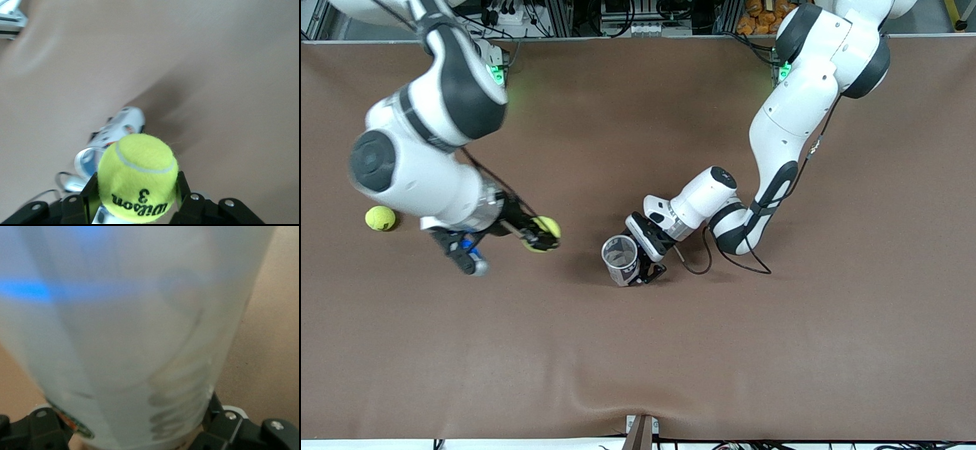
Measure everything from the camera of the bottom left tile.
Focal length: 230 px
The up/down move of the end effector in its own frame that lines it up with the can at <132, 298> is 2.8 inches up.
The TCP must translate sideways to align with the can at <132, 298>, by 0.4 inches left.
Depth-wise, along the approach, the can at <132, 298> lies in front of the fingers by 1.1 inches.
